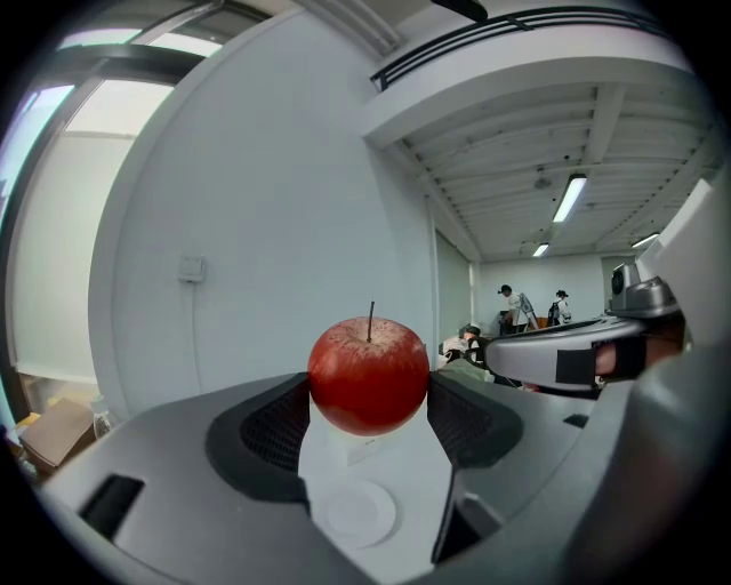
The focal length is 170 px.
depth of the surface at <366, 309> (mm) = 1002
lens-to-apple at <369, 375> distance (mm) = 69
the surface at <412, 231> z distance from camera (mm) = 1510
the surface at <229, 258> distance to camera (mm) = 490
farther item, the surface at <448, 178> vs the surface at <331, 158> = surface at <448, 178>
the surface at <375, 385> z-depth (mm) = 68
